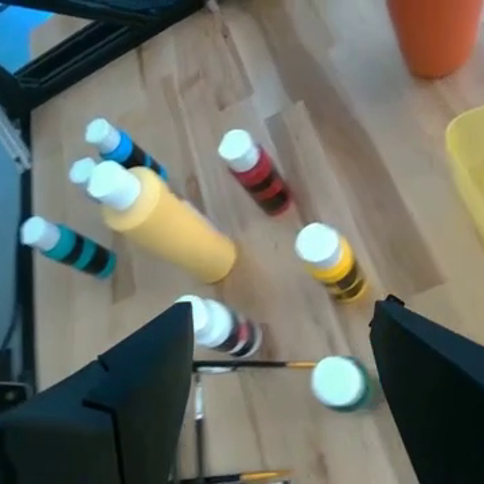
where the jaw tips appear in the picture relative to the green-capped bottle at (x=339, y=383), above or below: Above.
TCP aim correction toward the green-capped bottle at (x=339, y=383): Right: 40 millimeters, down: 103 millimeters.
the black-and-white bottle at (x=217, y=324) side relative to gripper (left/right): Left.
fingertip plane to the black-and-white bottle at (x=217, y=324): 174 millimeters.
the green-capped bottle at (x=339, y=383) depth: 242 millimeters.
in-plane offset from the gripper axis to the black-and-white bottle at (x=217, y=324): Left: 33 millimeters, down: 107 millimeters.
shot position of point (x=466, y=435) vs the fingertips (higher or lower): Lower.
